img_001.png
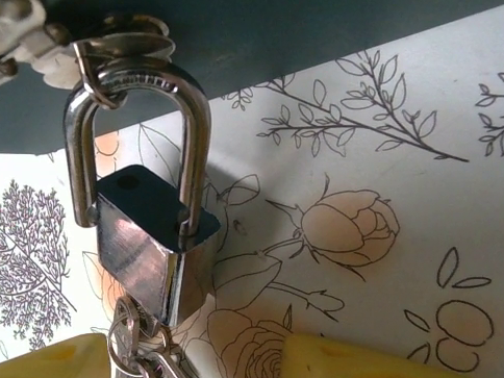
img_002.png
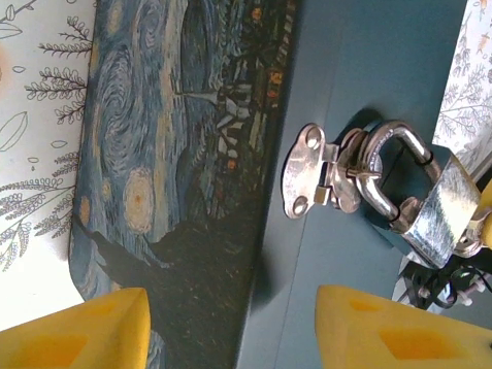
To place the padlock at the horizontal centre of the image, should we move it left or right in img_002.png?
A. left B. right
A
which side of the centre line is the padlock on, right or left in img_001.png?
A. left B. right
A
